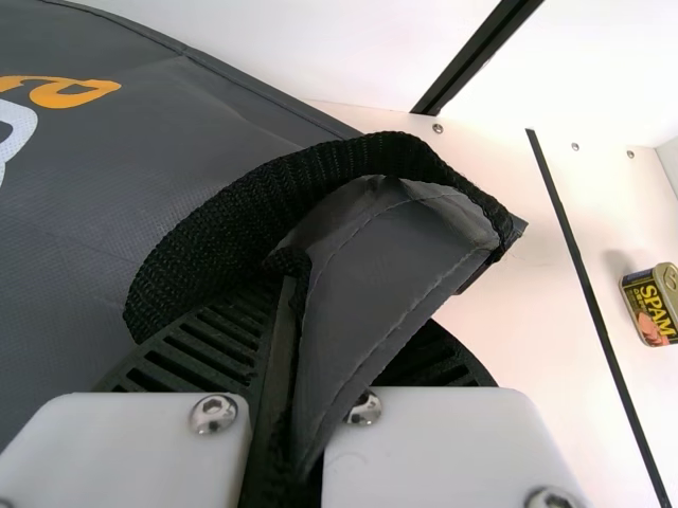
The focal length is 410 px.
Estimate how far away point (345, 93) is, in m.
0.440
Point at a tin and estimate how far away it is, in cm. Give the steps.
Position in the image: (648, 307)
Edges: (648, 269), (648, 345)
Size in the image = 345 - 269 = 76 px
True size: about 9.2 cm
Depth = focal length * true size / size in the image = 410 * 9.2 / 76 = 49.6 cm
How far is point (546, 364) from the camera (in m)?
0.428
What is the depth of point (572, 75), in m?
0.479
